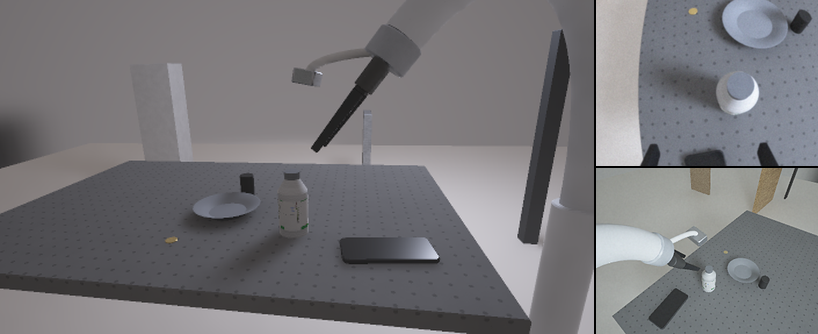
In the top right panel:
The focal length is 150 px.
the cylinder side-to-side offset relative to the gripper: Right 0.20m
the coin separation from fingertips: 0.33m
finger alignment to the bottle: Right 0.03m, up 0.01m
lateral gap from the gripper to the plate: Right 0.11m
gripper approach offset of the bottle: 0.07m
